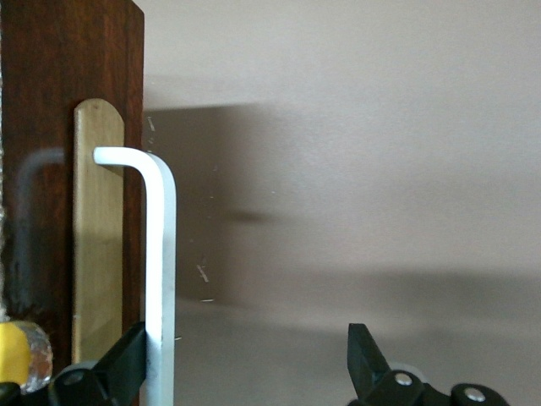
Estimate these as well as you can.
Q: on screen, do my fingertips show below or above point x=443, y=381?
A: Above.
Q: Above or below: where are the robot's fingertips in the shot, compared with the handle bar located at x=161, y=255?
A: Below.
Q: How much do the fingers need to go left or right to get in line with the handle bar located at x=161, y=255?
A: 3.5 centimetres to the left.
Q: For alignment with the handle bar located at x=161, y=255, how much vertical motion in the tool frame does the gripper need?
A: 4.5 centimetres up.
